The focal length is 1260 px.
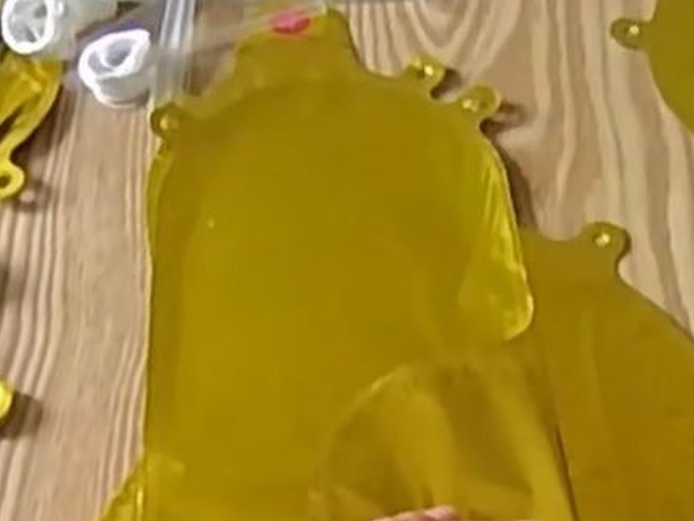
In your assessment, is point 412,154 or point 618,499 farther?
point 412,154

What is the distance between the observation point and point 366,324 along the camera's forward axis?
0.413 m

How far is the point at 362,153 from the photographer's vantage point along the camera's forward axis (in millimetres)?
451

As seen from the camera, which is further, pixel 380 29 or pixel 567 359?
pixel 380 29

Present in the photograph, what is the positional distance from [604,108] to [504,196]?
0.062 m

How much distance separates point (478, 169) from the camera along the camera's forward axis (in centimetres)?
44.3

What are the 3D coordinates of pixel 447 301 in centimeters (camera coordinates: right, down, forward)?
(3.3, 1.3, 41.5)

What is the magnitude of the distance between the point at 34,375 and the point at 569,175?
0.633ft

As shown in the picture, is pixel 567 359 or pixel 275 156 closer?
pixel 567 359

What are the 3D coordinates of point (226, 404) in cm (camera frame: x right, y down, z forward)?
(-3.7, 4.4, 39.6)

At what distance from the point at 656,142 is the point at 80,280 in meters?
0.209

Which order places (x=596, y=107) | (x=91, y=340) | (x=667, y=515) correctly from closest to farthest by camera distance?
(x=667, y=515), (x=91, y=340), (x=596, y=107)

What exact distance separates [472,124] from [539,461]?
13.6 centimetres

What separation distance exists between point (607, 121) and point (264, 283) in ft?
0.470

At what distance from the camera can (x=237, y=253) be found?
429 mm

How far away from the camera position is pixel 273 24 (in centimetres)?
49.4

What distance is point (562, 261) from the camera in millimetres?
424

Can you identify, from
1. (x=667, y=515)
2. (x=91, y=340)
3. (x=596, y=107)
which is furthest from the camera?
(x=596, y=107)

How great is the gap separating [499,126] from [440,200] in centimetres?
4.4

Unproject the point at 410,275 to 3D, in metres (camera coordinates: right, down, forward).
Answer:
(0.021, 0.005, 0.422)

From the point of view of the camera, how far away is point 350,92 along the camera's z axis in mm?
470

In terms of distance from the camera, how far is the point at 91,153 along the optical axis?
0.457 m

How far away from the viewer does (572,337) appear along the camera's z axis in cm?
40.6
